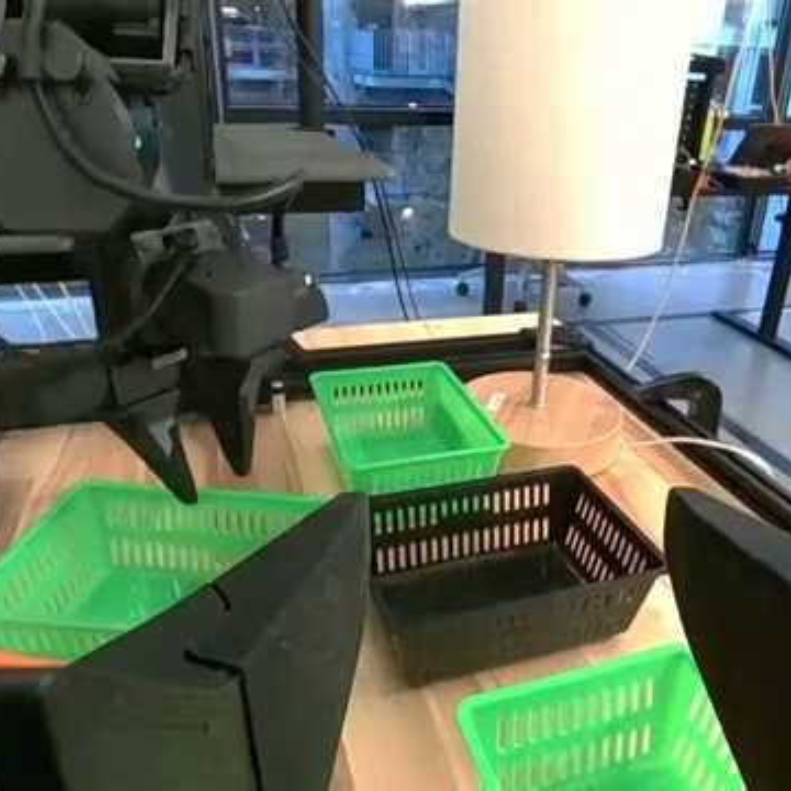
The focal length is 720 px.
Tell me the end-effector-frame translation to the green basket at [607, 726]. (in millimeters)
The gripper should go 54 millimeters right, 189 millimeters down and 145 millimeters forward.

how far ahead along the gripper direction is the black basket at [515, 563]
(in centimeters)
Approximately 29.1 centimeters.

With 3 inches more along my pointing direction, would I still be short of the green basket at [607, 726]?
Yes.

